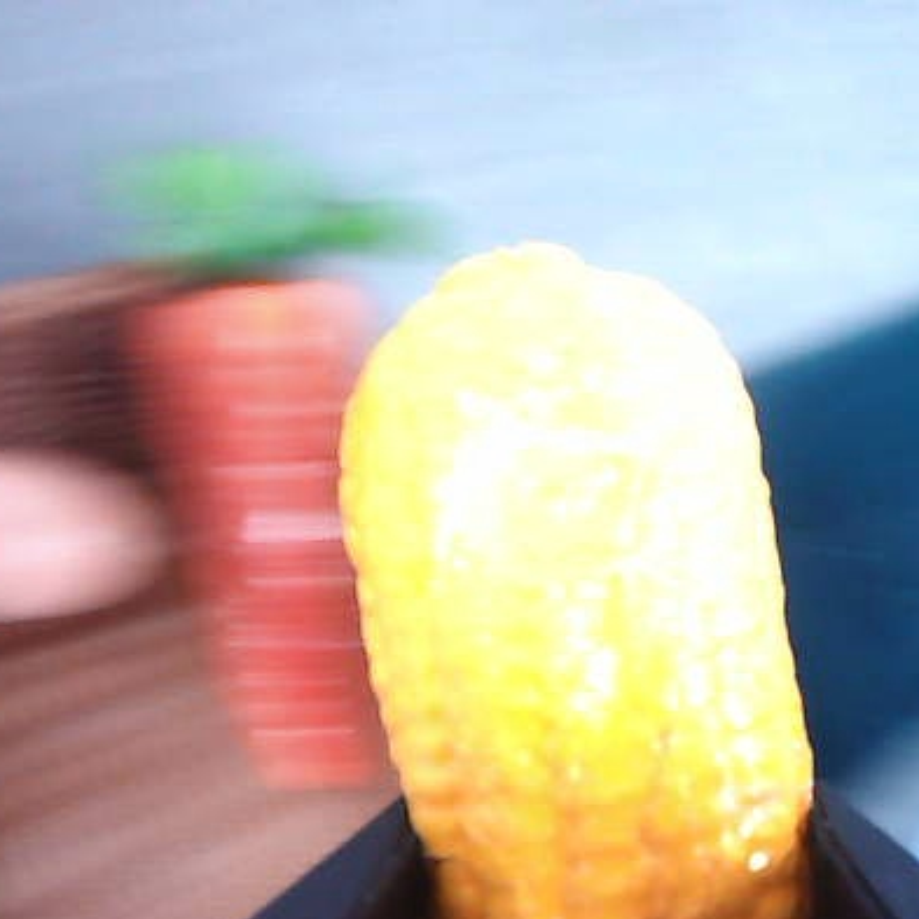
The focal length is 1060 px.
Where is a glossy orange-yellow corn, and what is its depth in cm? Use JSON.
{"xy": [560, 524], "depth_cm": 9.3}
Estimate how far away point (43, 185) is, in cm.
34.7
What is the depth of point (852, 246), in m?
0.454
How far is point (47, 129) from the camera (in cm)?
35.3
